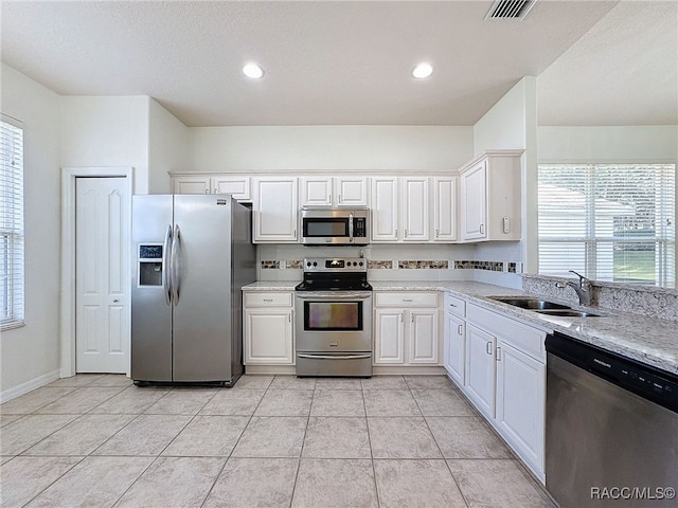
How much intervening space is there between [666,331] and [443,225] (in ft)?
7.89

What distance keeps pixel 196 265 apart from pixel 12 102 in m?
2.13

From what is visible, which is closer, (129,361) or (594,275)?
(594,275)

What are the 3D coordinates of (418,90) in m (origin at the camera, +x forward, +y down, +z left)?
(3.09, -1.61, -0.79)

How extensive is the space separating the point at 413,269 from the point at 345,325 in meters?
1.26

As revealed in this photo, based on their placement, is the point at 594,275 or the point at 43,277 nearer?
the point at 594,275

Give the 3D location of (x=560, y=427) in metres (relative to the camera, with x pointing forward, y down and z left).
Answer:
(1.51, 0.84, -1.07)

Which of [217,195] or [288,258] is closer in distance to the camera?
[217,195]

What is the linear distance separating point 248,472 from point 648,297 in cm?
249

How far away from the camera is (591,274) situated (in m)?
2.38

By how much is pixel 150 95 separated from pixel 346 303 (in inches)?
117

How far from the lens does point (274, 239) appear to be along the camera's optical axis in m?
3.71

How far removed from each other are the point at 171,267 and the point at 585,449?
3179 millimetres

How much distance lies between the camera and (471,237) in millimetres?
3320

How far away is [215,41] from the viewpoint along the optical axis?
2383 millimetres

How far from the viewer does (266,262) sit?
4000 millimetres

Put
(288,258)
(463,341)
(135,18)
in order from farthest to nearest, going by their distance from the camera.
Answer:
(288,258)
(463,341)
(135,18)

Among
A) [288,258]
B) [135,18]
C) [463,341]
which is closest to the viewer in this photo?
[135,18]

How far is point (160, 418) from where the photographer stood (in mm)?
2471

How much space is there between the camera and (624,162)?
248cm

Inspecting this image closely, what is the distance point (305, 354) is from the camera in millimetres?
3283

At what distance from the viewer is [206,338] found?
9.89 ft

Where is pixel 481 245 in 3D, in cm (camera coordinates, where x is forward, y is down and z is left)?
(376, -11, -171)
